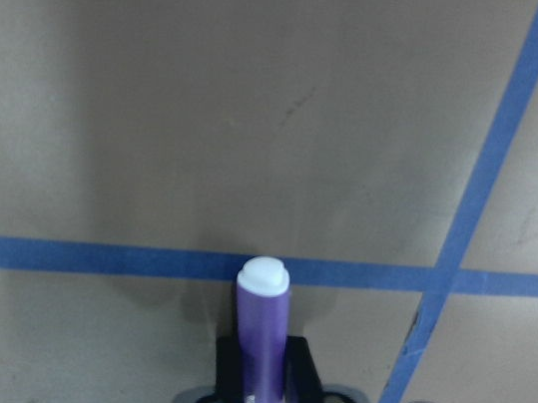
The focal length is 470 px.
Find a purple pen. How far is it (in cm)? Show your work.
Pixel: (264, 277)
Endpoints: (241, 347), (284, 347)
Size in the image = 284 - 241 = 43 px
True size: about 1.4 cm
Depth = focal length * true size / size in the image = 470 * 1.4 / 43 = 15.3 cm
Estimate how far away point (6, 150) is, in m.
0.142
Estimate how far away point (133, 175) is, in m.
0.153
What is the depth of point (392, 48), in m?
0.150
